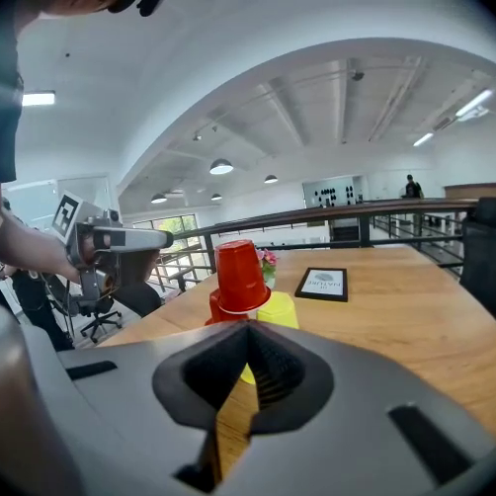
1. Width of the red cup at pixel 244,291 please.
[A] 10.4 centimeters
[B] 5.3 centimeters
B
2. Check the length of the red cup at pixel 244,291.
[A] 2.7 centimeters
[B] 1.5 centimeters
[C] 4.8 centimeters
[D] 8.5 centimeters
D
